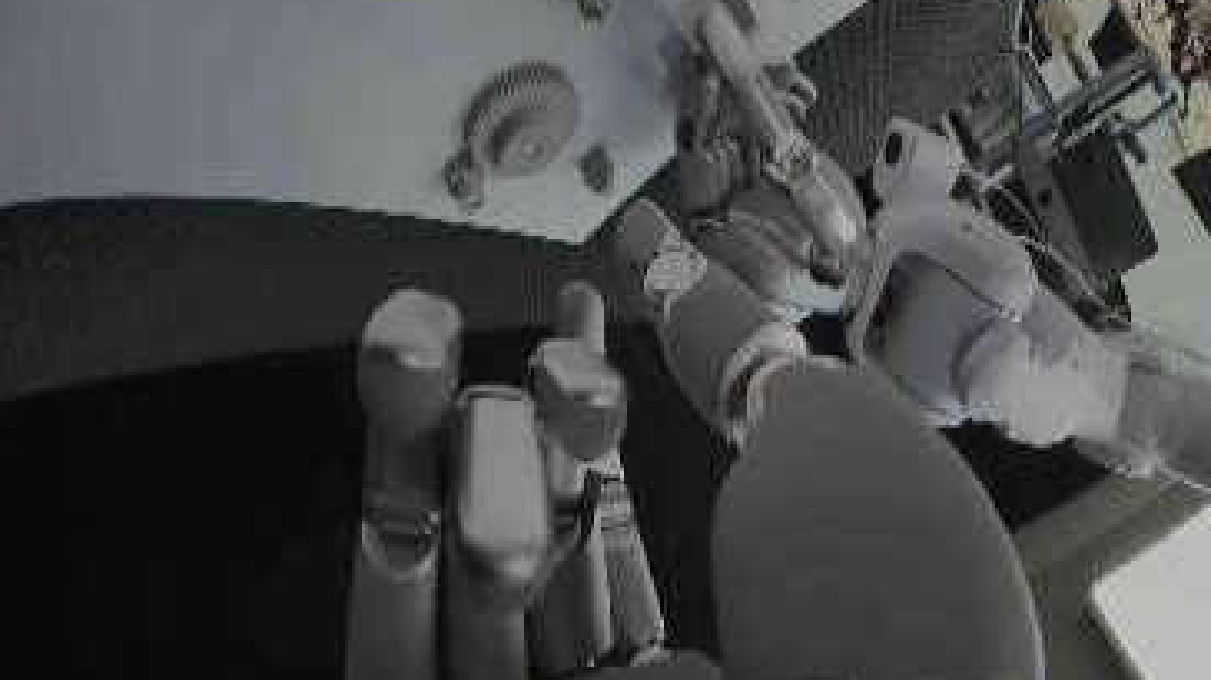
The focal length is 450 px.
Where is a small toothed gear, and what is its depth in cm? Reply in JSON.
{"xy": [529, 117], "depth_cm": 19.0}
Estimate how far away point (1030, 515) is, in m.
2.090
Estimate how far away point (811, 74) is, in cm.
31.3
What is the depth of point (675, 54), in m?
0.229
